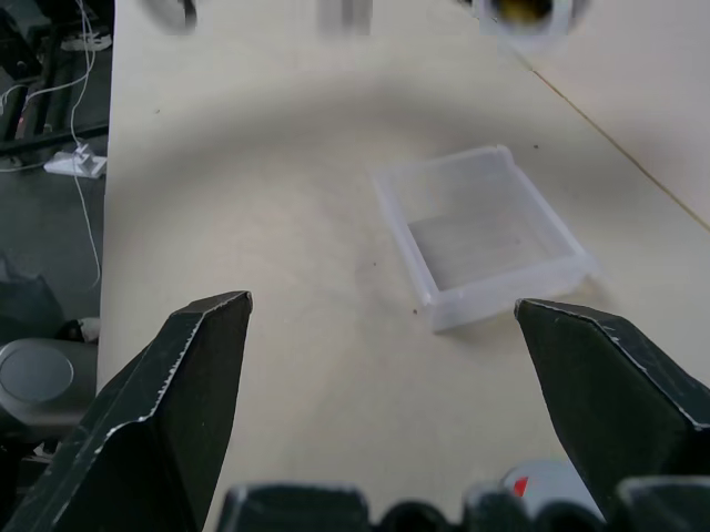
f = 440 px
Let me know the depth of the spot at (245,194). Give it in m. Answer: roughly 0.325 m
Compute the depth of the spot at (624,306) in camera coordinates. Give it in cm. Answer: roughly 24.3 cm
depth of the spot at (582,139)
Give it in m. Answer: roughly 0.334 m
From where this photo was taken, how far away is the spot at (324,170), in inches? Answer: roughly 13.2 in
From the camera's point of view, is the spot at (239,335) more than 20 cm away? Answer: no
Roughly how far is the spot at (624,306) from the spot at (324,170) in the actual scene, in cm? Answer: roughly 21.7 cm
